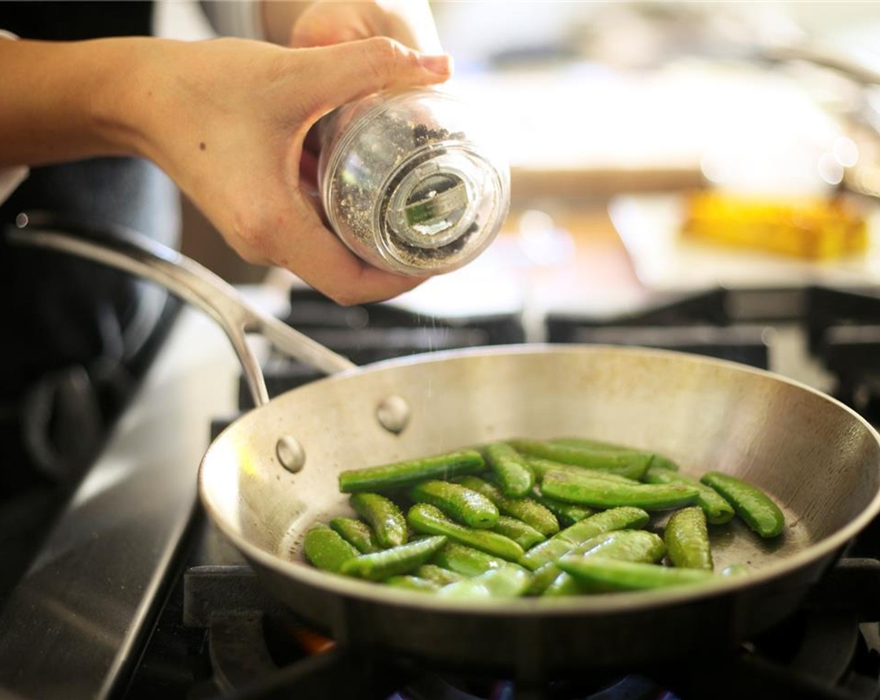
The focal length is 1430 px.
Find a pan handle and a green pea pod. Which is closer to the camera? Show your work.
Pan handle: pixel (183, 287), depth ~ 55.4 cm
Green pea pod: pixel (617, 493), depth ~ 49.7 cm
Comparison: 49.7 < 55.4
Answer: green pea pod
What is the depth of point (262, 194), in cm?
49.3
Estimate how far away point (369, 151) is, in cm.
48.0
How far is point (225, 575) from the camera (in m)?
0.459
